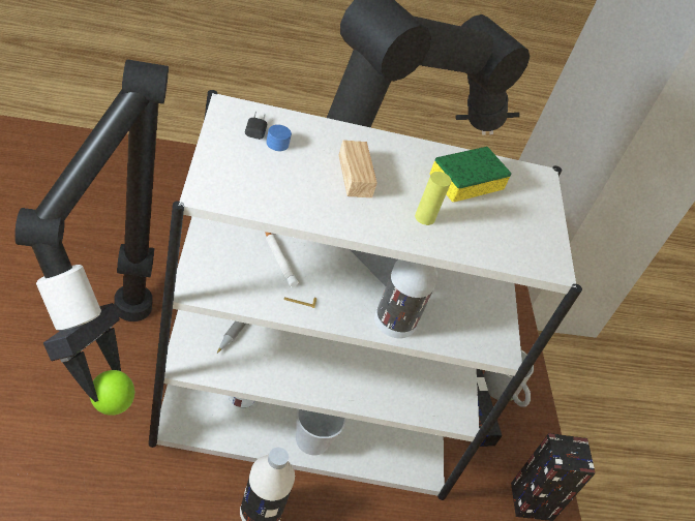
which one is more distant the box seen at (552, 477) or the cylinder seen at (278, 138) box
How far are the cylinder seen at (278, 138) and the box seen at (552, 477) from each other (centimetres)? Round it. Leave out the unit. 73
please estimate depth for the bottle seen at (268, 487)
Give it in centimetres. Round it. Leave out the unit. 128
